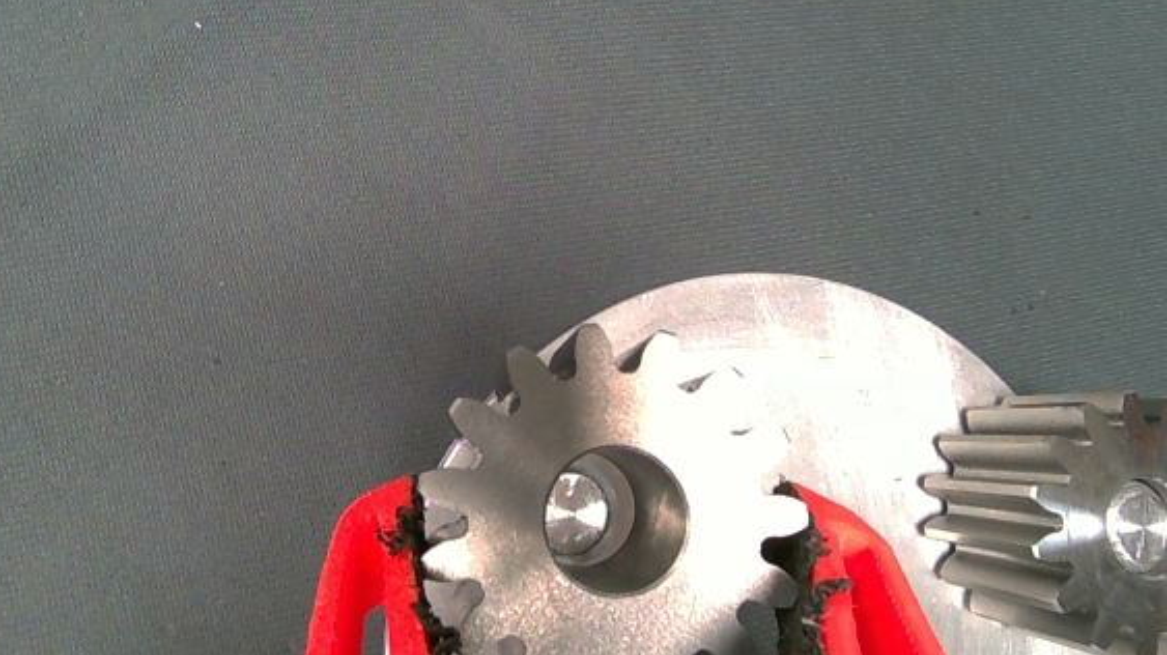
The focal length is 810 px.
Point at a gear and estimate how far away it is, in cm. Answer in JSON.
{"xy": [608, 587], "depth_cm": 8.4}
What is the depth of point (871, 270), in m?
0.158
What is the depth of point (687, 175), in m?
0.153
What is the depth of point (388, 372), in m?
0.137
